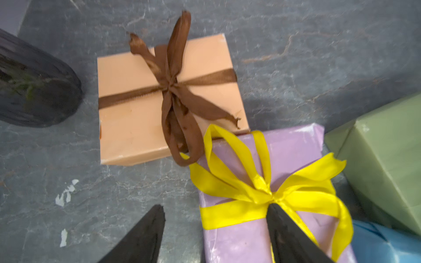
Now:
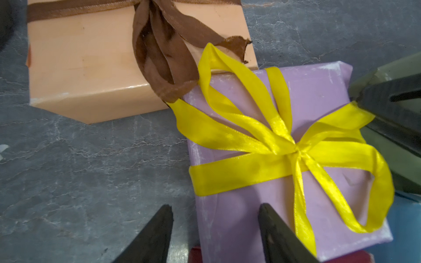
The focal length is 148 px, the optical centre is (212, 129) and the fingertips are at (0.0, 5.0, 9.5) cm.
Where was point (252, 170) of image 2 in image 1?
[242, 211]
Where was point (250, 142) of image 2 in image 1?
[238, 193]
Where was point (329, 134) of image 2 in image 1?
[301, 185]
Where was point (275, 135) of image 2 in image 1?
[255, 189]
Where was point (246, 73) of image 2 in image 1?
[235, 142]
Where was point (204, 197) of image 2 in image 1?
[208, 230]
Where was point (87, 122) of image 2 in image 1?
[128, 165]
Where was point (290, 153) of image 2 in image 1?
[268, 201]
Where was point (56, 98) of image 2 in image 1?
[115, 159]
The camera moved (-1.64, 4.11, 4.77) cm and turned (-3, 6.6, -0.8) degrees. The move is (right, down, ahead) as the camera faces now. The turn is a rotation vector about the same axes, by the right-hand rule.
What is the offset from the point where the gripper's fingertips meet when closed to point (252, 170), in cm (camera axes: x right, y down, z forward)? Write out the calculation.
Match in image 1: (242, 211)
Lens distortion: small, but non-square pixels can throw off triangulation
Depth ≈ 9.5 cm
Right of the camera ≈ 2.6 cm
Down from the camera ≈ 2.4 cm
From the fingertips = (right, down, depth) − fingertips = (2.6, 2.4, 9.5) − (0.0, 5.0, 9.5) = (2.6, -2.6, 0.0) cm
Would the fingertips close on that exact spot? no
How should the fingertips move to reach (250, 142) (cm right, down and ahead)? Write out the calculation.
Match in image 1: (238, 193)
Lens distortion: small, but non-square pixels can throw off triangulation
Depth ≈ 9.3 cm
Right of the camera = (x − centre x) × depth ÷ focal length = (250 − 212) × 9.3 ÷ 148 = 2.4 cm
Down from the camera = (y − centre y) × depth ÷ focal length = (142 − 129) × 9.3 ÷ 148 = 0.8 cm
From the fingertips = (right, down, depth) − fingertips = (2.4, 0.8, 9.3) − (0.0, 5.0, 9.5) = (2.4, -4.2, -0.2) cm
Would the fingertips close on that exact spot? no
